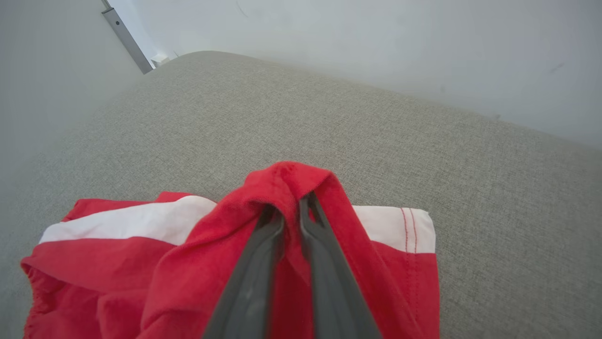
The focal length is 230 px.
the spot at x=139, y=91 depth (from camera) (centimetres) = 34.5
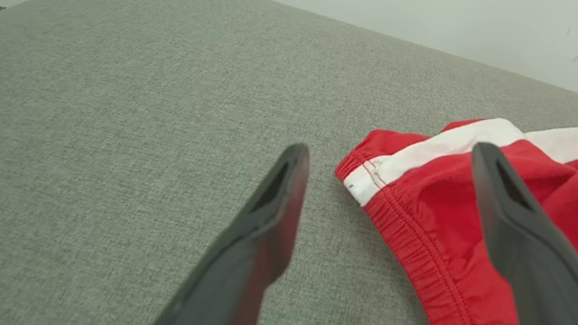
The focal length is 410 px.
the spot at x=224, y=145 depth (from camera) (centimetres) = 23.6
